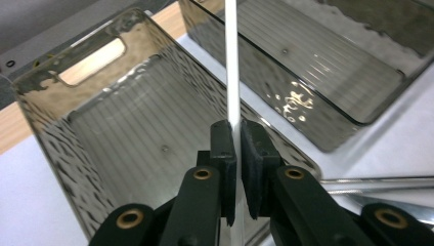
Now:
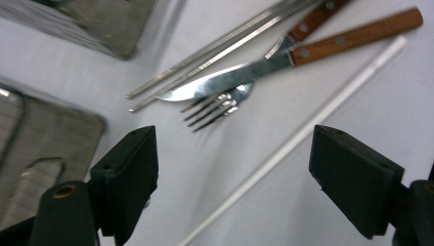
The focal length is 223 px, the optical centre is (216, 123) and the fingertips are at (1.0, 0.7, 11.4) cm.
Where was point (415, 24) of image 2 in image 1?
out of view
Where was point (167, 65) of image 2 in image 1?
[356, 172]
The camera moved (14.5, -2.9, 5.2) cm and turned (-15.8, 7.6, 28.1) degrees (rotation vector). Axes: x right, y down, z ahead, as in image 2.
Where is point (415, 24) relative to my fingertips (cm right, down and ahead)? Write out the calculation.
Same point in image 1: out of view, so can't triangulate
Estimated depth ≈ 16.2 cm
Right of the camera = (x − centre x) × depth / focal length = (415 − 216) × 16.2 / 223 = 14.5 cm
Down from the camera = (y − centre y) × depth / focal length = (24 − 123) × 16.2 / 223 = -7.2 cm
Offset = (right, down, depth) − fingertips = (14.5, -7.2, 16.2) − (1.0, 0.7, 11.4) = (13.5, -7.9, 4.8) cm
Between the fingers? no
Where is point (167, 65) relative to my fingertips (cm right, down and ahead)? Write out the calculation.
Same point in image 1: (356, 172)
Lens distortion: small
Without the rotation = (356, 172) rotated by (15.8, -7.6, -28.1) degrees = (312, 50)
Parallax in x = 312 − 167 = 145 px
Pixels from centre = 312 − 216 = 96 px
Depth = (focal length × move right − pixels from centre × move ahead) / parallax = (223 × 14.5 − 96 × 5.2) / 145 = (3233.5 − 499.2) / 145 = 2734.3 / 145 = 18.9 cm
Right of the camera = (x − centre x) × depth / focal length = (167 − 216) × 18.9 / 223 = -4.2 cm
Down from the camera = (y − centre y) × depth / focal length = (65 − 123) × 18.9 / 223 = -4.9 cm
Offset = (right, down, depth) − fingertips = (-4.2, -4.9, 18.9) − (1.0, 0.7, 11.4) = (-5.2, -5.6, 7.5) cm
Between the fingers? no
